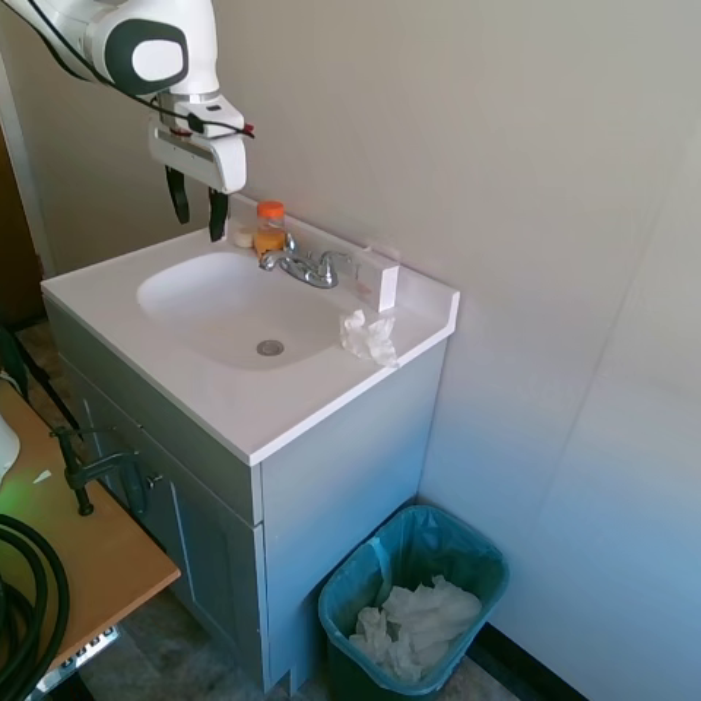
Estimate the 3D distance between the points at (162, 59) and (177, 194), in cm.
25.0
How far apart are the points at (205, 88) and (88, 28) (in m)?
0.154
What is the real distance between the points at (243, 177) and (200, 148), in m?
0.072
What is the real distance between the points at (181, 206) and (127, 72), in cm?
27.3
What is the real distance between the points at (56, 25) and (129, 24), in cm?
11.9
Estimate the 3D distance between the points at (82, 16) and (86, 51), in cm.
4.4
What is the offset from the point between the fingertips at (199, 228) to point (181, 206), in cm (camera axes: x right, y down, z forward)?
-2.9, -3.6, 0.2
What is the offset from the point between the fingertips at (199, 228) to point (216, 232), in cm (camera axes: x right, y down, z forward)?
3.5, 1.4, -3.5
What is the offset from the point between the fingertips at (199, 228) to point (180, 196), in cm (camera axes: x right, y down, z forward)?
-2.9, -5.0, -0.9
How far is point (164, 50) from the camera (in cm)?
70.0
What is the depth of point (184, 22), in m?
0.722
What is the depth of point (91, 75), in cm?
73.0
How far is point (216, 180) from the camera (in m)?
0.823
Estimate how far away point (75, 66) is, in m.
0.739
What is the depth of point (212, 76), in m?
0.789
